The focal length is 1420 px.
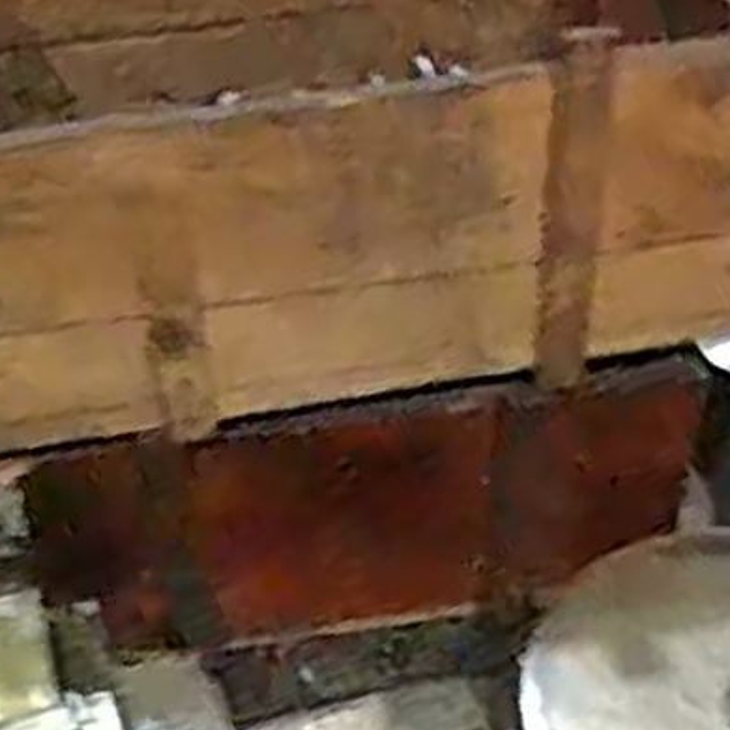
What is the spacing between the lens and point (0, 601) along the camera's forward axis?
0.585m

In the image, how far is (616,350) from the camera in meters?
0.657

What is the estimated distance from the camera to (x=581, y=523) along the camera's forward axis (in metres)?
0.715

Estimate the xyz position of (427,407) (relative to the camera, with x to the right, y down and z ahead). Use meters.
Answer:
(0.029, 0.020, 0.667)

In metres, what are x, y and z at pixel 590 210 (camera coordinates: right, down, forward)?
(0.095, -0.065, 0.599)

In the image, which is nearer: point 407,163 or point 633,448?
point 407,163

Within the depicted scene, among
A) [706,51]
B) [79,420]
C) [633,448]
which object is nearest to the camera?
[706,51]

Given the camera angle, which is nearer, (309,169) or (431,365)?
(309,169)

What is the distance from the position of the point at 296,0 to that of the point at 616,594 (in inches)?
14.38

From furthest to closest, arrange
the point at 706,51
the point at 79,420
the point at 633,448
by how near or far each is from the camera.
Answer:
the point at 633,448 > the point at 79,420 > the point at 706,51

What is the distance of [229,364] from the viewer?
2.009ft

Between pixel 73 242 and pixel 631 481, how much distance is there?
1.012 feet

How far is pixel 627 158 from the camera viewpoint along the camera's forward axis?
583mm

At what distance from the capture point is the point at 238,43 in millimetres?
771

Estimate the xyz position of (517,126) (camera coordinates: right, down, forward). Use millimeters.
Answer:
(60, -94, 565)

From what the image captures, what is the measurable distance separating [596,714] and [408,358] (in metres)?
0.179

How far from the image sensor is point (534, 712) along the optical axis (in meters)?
0.554

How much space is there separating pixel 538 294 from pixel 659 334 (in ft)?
0.238

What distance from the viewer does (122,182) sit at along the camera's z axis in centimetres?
55.2

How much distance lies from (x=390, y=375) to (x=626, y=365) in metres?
0.115

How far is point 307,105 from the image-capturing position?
0.550m

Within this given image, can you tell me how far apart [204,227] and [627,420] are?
0.241 metres
